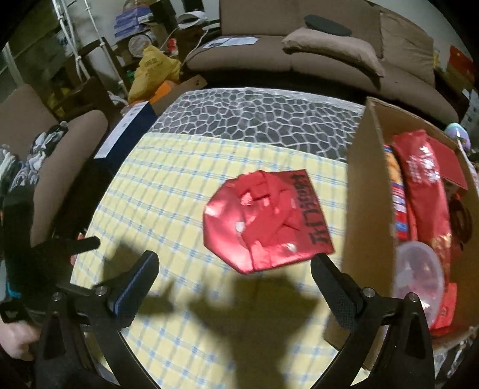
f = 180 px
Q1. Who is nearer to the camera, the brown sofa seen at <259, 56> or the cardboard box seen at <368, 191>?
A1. Pretty sure it's the cardboard box.

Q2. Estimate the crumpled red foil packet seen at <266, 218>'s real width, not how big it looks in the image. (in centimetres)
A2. I'd estimate 18.4cm.

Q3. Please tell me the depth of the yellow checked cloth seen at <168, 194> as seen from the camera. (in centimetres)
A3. 32.9cm, roughly.

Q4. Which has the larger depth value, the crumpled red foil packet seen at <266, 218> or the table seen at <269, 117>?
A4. The table is more distant.

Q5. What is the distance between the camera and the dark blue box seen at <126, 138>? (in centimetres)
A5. That's 73.8cm.

